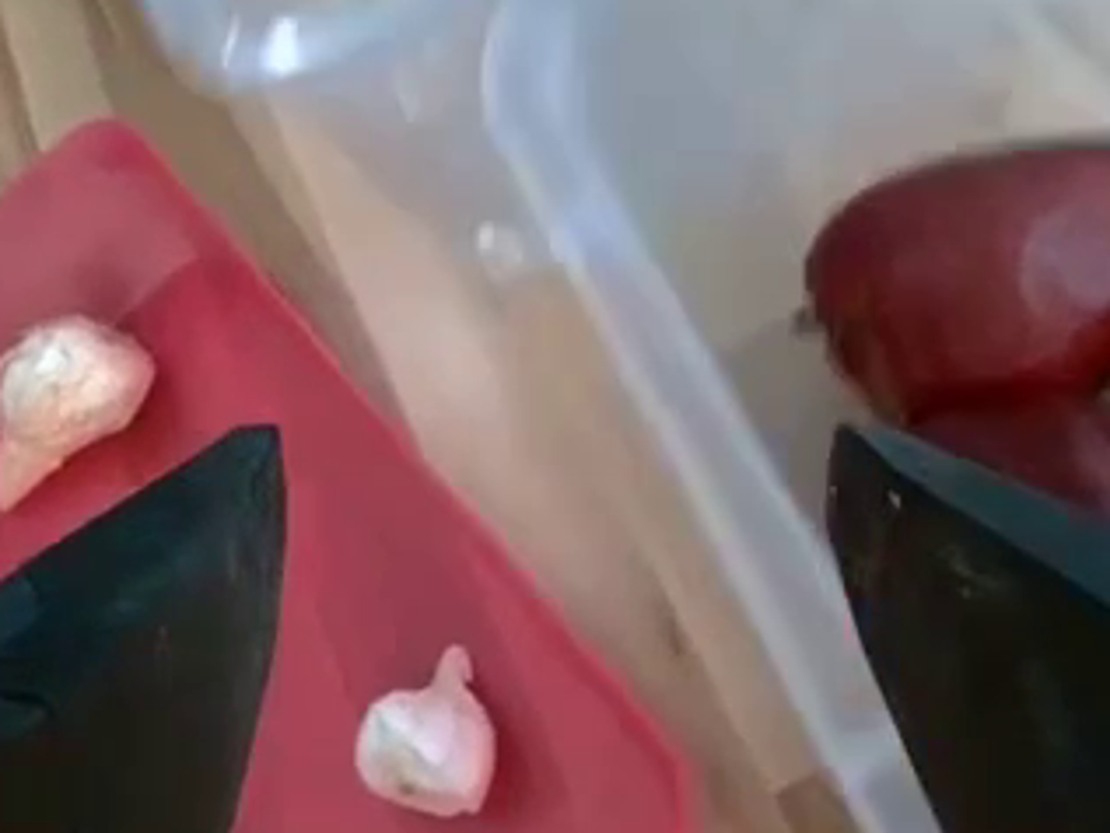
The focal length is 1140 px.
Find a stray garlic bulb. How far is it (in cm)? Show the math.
Pixel: (425, 733)
Edges: (358, 733), (495, 733)
Size in the image = 495 - 358 = 137 px
Actual size ≈ 3.4 cm
Distance = focal length · actual size / size in the image = 1140 · 3.4 / 137 = 28.3 cm
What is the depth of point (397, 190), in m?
0.38
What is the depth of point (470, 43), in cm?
39.7
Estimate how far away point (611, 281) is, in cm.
34.1
